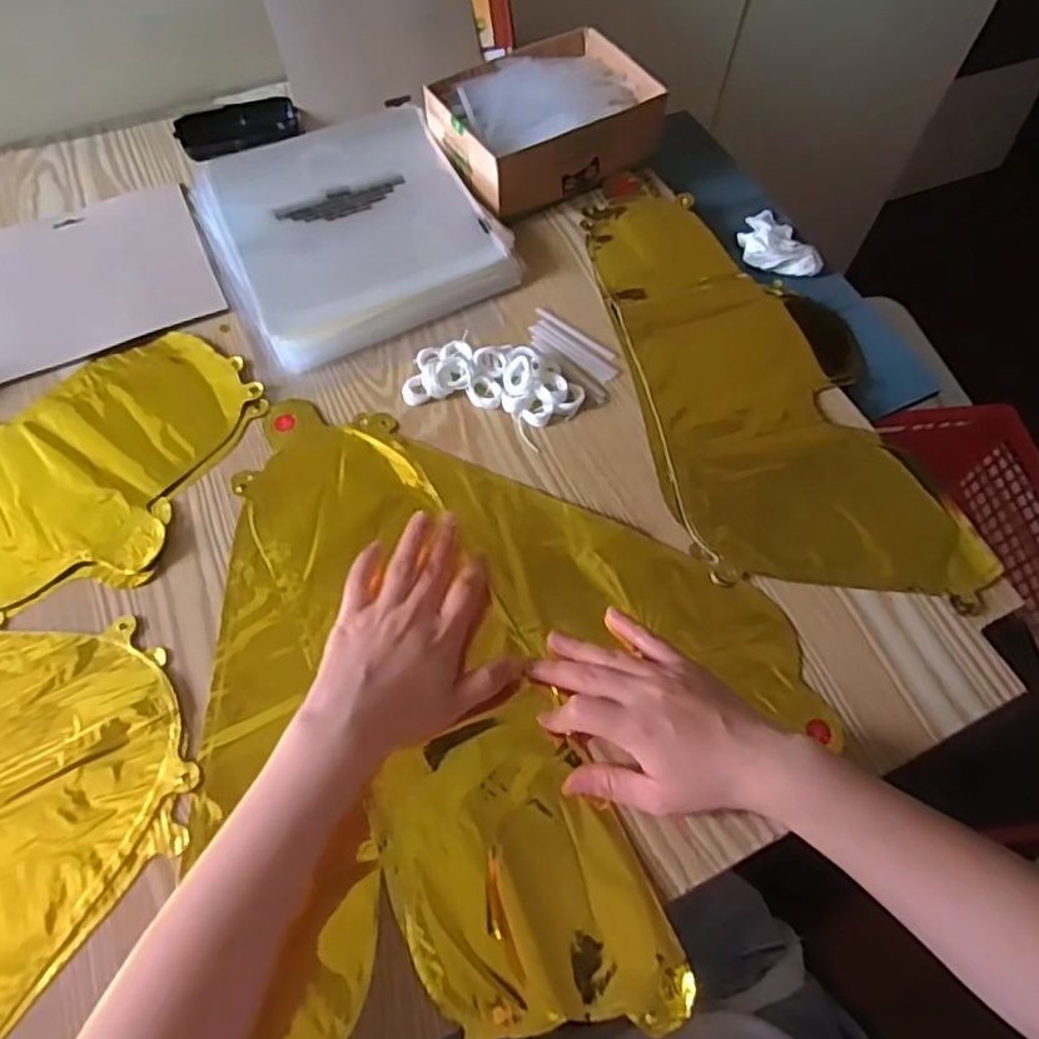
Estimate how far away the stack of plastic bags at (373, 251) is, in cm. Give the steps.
Edges: (223, 281), (463, 185)
Actual size ≈ 22.2 cm
Size in pixels = √((463 − 223)² + (281 − 185)²) = 258 px
Focal length ≈ 730 px
Distance = focal length × actual size / size in pixels = 730 × 22.2 / 258 = 62.8 cm
